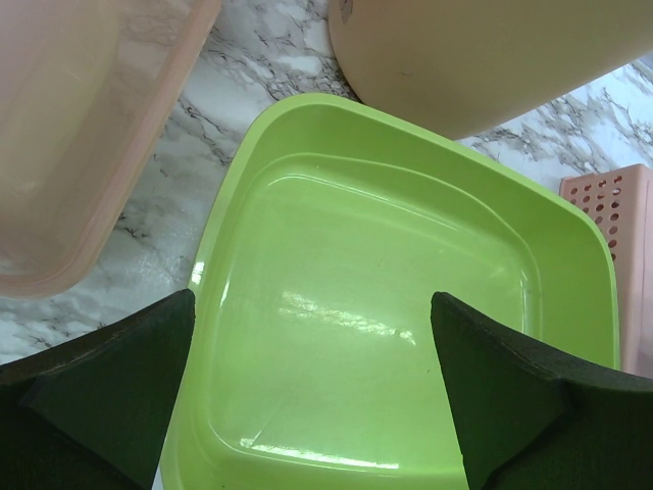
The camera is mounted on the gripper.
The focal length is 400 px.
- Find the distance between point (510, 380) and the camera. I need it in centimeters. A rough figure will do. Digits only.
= 8
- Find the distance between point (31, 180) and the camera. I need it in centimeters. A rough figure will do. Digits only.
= 25
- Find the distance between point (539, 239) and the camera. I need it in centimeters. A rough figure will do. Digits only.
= 39
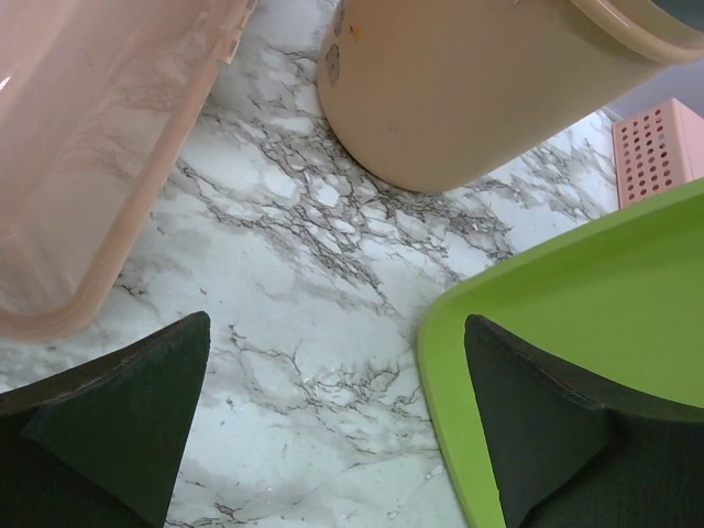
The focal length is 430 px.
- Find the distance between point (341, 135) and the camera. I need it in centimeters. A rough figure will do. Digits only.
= 40
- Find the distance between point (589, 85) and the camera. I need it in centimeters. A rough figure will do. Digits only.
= 26
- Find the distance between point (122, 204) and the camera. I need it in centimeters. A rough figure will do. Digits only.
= 20
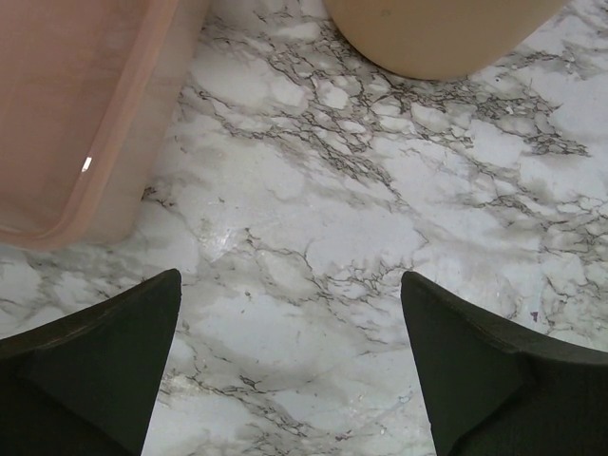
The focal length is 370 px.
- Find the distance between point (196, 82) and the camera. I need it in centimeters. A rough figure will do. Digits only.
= 33
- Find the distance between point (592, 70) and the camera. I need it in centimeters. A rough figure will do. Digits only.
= 38
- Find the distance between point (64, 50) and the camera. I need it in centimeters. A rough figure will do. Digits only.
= 28
